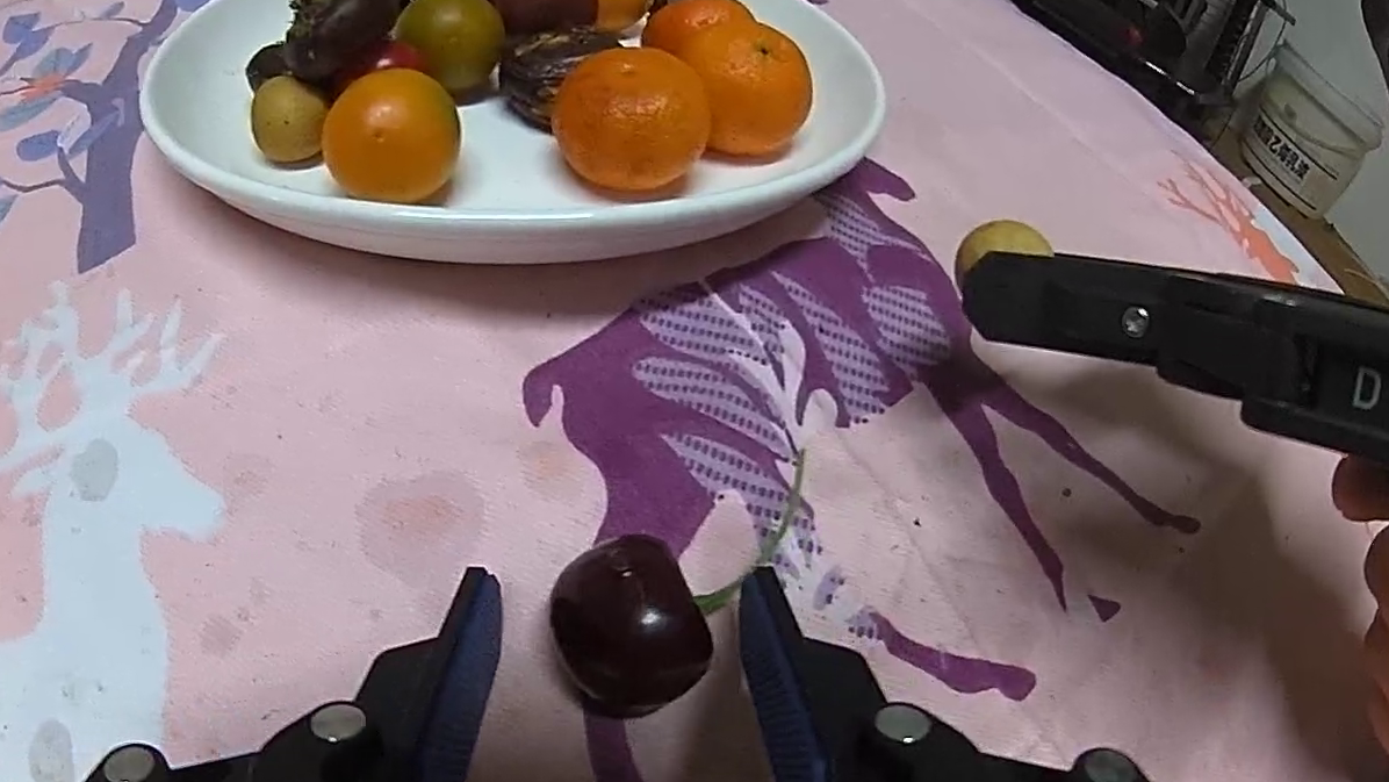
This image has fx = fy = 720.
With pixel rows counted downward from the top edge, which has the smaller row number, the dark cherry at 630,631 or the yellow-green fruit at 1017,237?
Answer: the yellow-green fruit
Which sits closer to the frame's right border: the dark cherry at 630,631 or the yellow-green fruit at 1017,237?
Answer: the yellow-green fruit
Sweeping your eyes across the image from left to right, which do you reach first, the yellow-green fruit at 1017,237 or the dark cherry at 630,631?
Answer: the dark cherry
